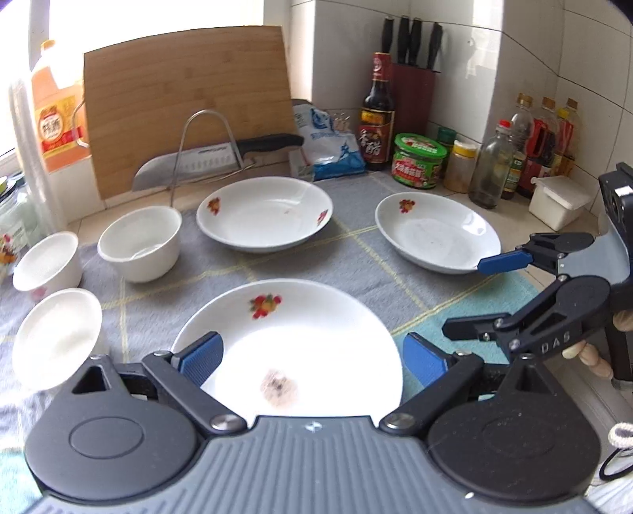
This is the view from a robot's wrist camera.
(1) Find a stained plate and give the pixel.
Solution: <292, 336>
